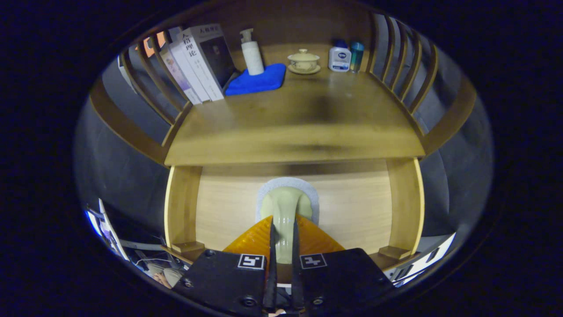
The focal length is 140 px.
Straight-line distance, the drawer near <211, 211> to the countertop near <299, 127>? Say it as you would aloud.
Two hundred ninety-four millimetres
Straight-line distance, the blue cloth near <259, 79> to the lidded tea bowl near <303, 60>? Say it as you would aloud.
One hundred twenty millimetres
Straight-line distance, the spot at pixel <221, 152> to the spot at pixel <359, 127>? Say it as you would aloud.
Two hundred thirty-nine millimetres
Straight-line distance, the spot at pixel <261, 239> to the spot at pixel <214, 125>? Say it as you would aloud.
Two hundred forty-six millimetres
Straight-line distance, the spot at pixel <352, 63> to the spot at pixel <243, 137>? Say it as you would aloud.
Three hundred eighty-six millimetres
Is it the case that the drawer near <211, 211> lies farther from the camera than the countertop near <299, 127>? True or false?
True
